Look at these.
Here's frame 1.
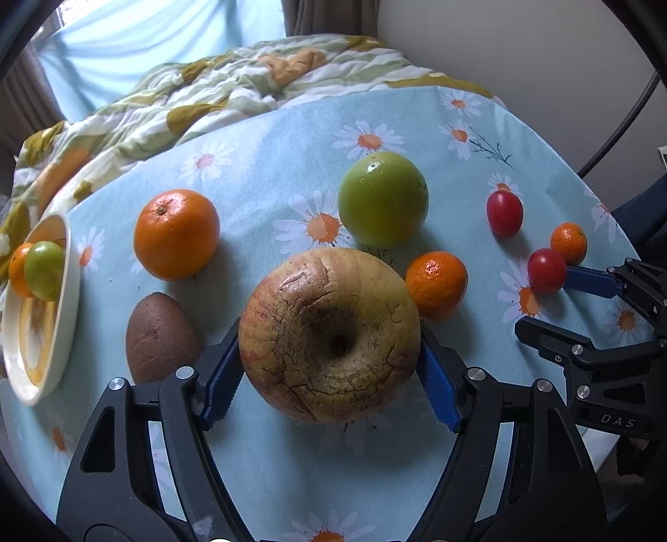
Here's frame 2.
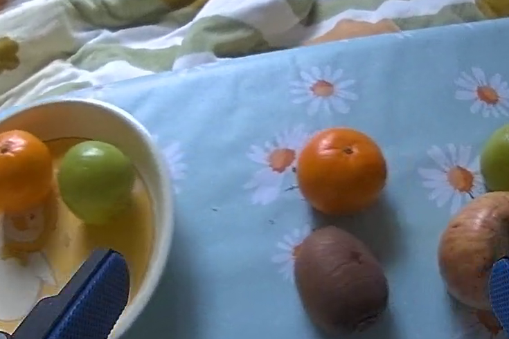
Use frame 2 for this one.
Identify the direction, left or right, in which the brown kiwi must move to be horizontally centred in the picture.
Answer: left
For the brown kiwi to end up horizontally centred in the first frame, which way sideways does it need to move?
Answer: right
